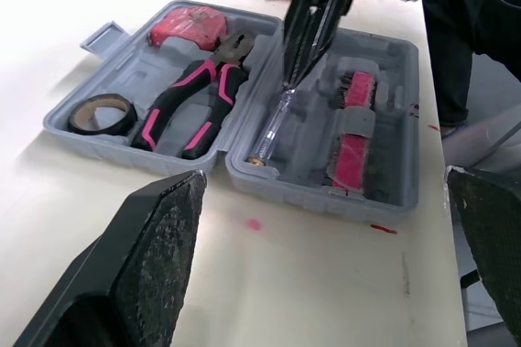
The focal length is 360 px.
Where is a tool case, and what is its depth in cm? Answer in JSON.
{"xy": [137, 69], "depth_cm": 29.6}
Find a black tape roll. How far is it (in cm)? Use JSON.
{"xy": [84, 112], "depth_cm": 25.0}
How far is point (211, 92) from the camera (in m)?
0.28
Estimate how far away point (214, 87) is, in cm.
27.8
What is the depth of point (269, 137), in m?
0.25
